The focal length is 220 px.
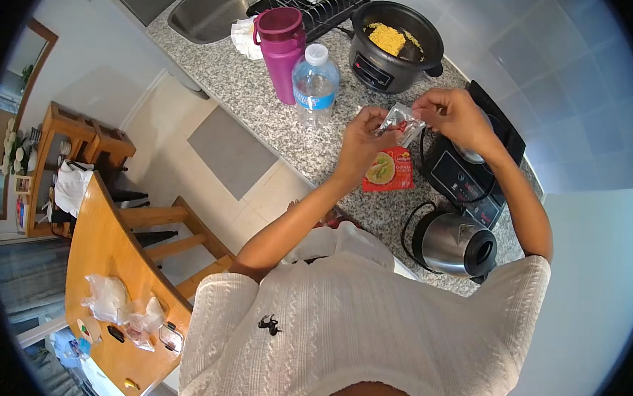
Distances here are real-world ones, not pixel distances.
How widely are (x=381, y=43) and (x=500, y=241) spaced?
2.197 feet

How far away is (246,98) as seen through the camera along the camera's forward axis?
0.498m

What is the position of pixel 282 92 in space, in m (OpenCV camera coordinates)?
(-0.077, -0.238, 0.458)

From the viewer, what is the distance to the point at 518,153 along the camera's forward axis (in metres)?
0.462

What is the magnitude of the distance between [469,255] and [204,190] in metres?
1.413

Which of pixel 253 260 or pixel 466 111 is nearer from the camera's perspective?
pixel 466 111

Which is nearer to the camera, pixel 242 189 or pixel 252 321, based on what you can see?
pixel 252 321

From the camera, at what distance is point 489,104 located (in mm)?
452

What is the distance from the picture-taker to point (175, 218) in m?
1.085

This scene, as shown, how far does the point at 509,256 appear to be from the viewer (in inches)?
20.32

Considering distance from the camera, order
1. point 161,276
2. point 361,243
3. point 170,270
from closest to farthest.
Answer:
point 361,243 → point 161,276 → point 170,270

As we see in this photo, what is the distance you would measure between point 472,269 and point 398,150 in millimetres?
312

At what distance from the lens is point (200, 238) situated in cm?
120.9

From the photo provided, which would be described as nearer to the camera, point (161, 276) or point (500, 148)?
point (500, 148)

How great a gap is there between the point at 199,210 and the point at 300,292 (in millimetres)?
1297

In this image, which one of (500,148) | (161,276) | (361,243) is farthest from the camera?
(161,276)

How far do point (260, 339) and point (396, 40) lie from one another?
1.955 feet

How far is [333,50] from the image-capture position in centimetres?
50.1

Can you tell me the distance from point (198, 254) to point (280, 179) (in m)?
0.694

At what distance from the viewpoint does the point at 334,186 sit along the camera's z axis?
1.000ft

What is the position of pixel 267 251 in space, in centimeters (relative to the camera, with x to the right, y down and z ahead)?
(-7.3, 8.1, 32.1)

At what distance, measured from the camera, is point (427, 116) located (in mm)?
253

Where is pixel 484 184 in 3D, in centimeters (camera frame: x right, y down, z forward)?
(43.9, -3.2, 45.4)
